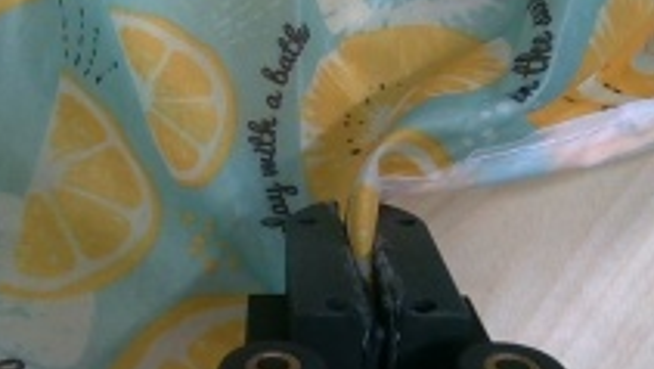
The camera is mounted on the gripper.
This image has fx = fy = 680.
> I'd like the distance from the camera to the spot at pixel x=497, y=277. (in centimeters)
Around 13.8 cm.
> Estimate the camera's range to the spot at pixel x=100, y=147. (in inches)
I'd estimate 4.3 in.
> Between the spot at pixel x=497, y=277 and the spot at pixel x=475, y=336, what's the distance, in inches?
Somewhere around 2.4 in.
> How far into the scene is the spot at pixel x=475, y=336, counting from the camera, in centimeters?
8.0 cm.
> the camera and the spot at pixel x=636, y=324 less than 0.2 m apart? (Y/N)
Y
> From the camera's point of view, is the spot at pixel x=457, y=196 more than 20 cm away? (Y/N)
N
